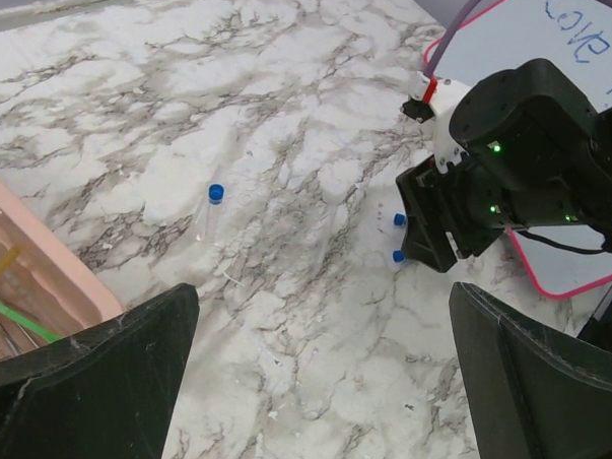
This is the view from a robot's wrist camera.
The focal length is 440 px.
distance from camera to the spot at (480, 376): 11.4 cm.
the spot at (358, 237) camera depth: 49.9 cm.
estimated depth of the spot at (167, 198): 47.4 cm.
